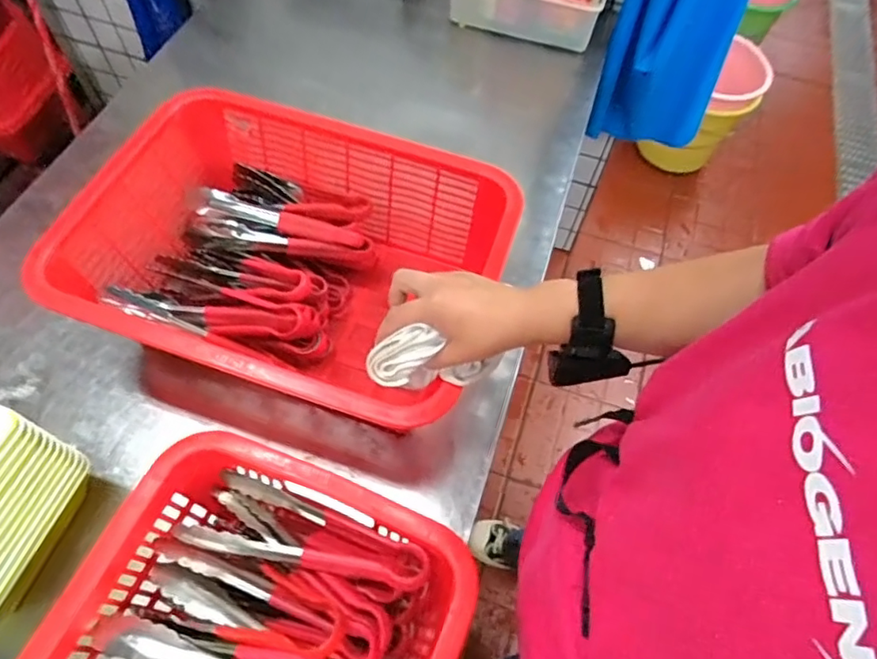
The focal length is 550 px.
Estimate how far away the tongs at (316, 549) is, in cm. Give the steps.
Edge pixels: (175, 533), (428, 570)
Actual size ~ 23.7 cm
Size in pixels = sqrt((428 - 175)**2 + (570 - 533)**2) = 256 px
Depth = focal length * actual size / size in pixels = 550 * 23.7 / 256 = 50.9 cm
